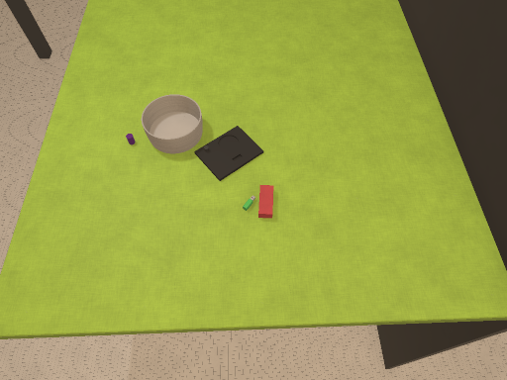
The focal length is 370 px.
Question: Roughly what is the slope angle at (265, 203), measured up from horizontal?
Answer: 0 deg

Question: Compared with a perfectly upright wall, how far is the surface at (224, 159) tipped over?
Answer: 90 deg

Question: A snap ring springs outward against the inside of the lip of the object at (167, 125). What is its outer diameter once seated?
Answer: 0.137 m

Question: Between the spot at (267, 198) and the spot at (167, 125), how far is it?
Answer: 0.335 m

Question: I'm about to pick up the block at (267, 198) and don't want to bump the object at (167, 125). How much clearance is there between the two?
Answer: 0.200 m

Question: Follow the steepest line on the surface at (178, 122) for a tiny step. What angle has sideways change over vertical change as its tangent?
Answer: 90 deg

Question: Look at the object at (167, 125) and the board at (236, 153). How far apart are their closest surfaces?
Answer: 0.016 m

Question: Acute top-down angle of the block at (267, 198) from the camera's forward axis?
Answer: 3 deg

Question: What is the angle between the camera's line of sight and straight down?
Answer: 31 deg

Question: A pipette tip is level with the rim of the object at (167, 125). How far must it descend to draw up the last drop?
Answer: 0.055 m

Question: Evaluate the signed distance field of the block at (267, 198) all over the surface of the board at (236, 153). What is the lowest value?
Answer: 0.075 m

